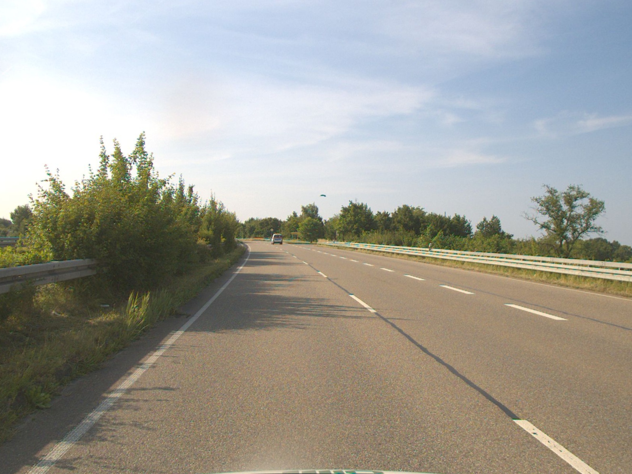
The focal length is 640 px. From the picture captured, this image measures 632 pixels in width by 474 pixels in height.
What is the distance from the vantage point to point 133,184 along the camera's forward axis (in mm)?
16270

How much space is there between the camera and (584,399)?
644 centimetres

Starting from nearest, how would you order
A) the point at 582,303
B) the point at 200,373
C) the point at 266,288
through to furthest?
the point at 200,373
the point at 582,303
the point at 266,288

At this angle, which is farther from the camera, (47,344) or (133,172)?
(133,172)

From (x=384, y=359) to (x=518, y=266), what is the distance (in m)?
21.6

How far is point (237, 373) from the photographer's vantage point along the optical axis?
7.26 metres

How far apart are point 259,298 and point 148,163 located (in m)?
4.32

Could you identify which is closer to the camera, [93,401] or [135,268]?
[93,401]

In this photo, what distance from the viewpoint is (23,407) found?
17.7 feet

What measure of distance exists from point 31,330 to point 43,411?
3.11 meters

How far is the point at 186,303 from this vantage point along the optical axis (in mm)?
14467

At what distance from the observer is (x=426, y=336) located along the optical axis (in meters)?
10.4

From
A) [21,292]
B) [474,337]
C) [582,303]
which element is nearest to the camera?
[21,292]

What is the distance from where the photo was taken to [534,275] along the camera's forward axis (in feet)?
87.1

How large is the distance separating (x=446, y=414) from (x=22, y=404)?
3.69 metres

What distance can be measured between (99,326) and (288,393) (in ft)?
12.8

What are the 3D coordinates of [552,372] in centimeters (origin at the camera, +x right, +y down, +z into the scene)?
(283, 155, 774)

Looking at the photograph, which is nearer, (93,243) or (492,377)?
(492,377)

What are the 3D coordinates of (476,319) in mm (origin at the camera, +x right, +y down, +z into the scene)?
(3185, 1564, 12751)

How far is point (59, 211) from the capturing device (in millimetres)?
11805

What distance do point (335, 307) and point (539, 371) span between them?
23.3 ft

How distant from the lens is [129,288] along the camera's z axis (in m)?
13.7

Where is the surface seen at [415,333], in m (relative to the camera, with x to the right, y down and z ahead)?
(1.65, 1.53, 10.65)
